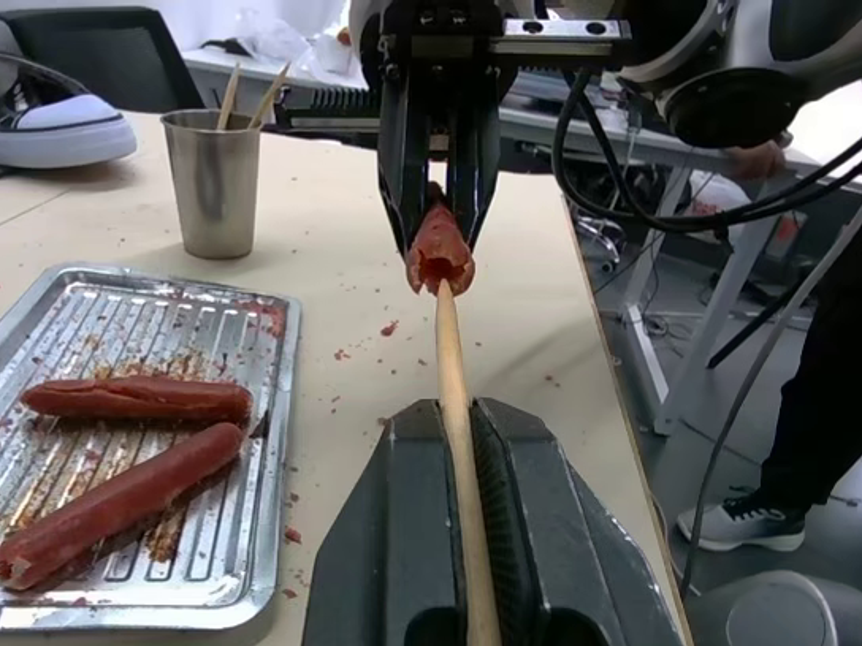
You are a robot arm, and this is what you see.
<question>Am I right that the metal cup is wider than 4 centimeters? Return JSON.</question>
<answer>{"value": true}</answer>
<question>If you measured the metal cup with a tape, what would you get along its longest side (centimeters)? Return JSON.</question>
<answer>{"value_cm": 10.5}</answer>
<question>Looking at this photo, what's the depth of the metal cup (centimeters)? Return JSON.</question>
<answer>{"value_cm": 40.7}</answer>
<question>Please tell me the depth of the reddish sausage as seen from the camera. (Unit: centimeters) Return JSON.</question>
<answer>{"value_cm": 15.0}</answer>
